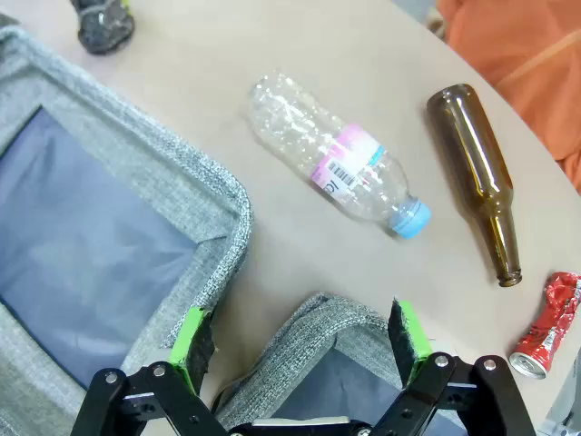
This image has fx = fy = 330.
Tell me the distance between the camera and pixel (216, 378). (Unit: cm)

24.1 cm

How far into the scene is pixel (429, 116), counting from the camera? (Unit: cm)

30.1 cm

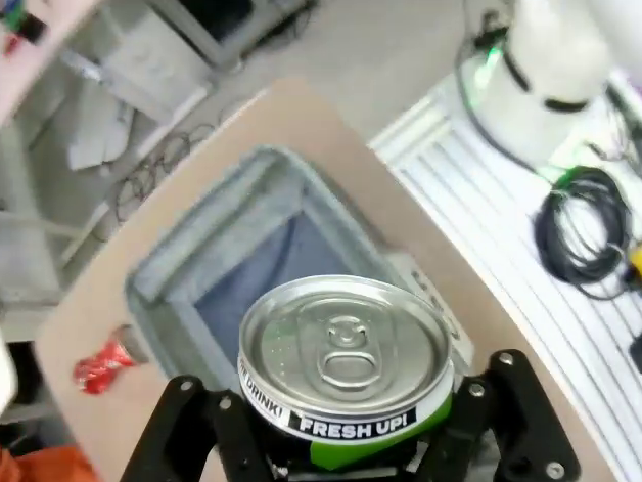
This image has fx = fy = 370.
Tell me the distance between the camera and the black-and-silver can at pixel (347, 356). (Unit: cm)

10.2 cm

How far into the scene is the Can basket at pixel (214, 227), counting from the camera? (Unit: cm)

35.1 cm

